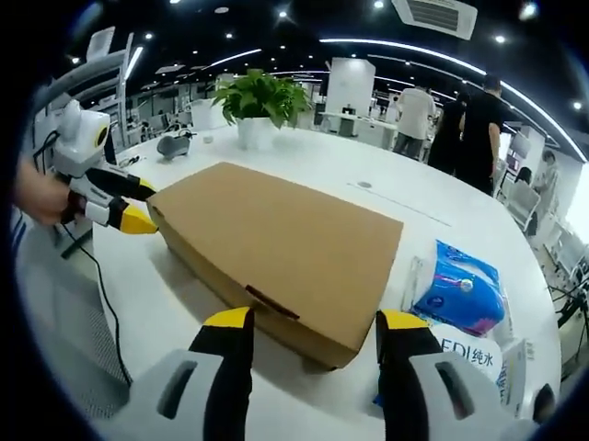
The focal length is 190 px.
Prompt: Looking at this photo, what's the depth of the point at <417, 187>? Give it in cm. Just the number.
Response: 53.7

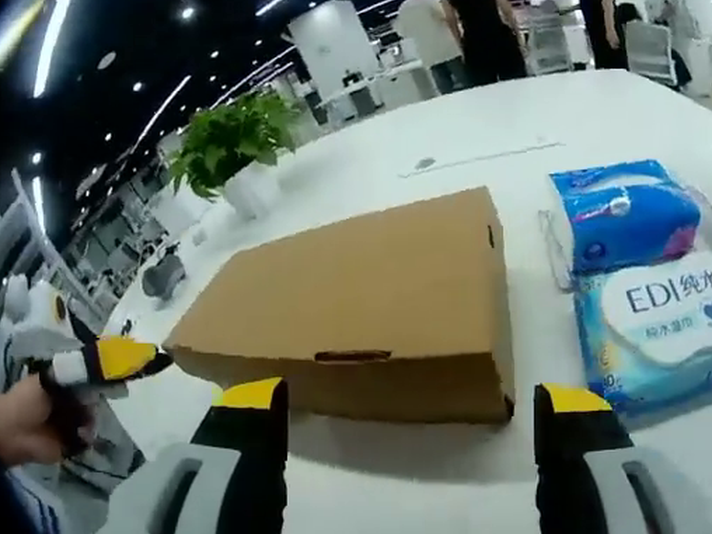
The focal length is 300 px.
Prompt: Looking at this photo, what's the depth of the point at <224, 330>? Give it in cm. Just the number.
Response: 20.7

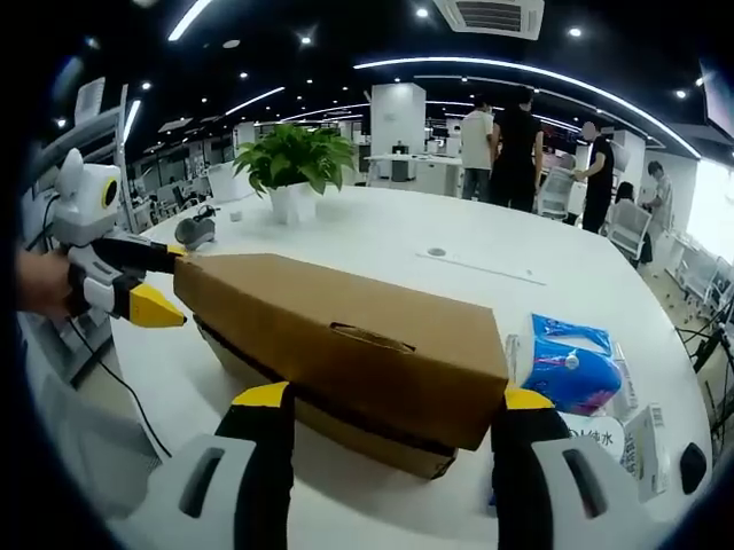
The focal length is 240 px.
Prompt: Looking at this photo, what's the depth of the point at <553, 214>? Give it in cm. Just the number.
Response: 196.3

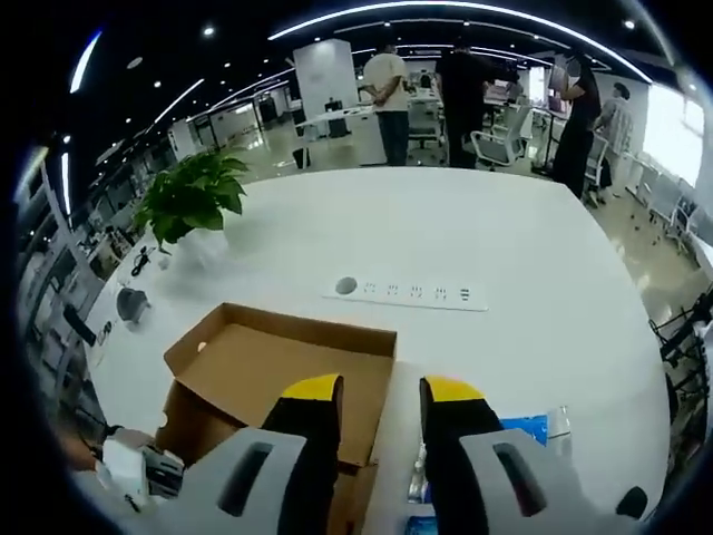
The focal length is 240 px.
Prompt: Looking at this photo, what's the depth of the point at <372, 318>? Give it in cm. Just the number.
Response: 37.2

